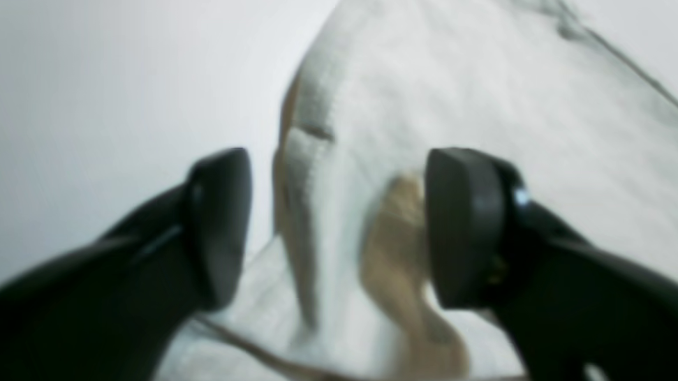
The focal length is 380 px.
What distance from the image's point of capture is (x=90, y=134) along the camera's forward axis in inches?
4.55

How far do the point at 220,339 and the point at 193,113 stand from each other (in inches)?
2.76

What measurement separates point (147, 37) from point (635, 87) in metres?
0.191

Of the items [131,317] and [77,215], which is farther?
[77,215]

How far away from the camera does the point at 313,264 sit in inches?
4.48

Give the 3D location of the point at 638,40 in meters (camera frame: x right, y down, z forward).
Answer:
(0.131, -0.066, 0.164)

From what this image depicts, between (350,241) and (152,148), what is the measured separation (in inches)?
2.68

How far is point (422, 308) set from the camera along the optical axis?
118 millimetres

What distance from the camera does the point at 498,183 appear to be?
0.078 metres

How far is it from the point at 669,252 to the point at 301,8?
6.95 inches

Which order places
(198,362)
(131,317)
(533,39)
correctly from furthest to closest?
(533,39)
(198,362)
(131,317)

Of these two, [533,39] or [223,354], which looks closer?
[223,354]

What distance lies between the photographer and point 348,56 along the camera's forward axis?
0.130 m

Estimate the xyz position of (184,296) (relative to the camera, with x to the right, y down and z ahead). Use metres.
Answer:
(-0.032, 0.022, 0.078)

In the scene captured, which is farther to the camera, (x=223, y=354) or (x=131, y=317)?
(x=223, y=354)

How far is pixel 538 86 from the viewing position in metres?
0.150

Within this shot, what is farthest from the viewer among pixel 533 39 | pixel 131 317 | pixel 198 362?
pixel 533 39

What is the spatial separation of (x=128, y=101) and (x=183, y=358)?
0.079m

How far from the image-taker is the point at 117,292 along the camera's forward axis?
0.060 m

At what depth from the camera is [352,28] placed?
0.134 m

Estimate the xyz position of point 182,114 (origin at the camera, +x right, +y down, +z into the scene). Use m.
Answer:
(-0.050, -0.024, 0.121)

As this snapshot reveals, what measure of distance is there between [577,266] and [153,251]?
7.3 cm

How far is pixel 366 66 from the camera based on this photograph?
0.424 feet
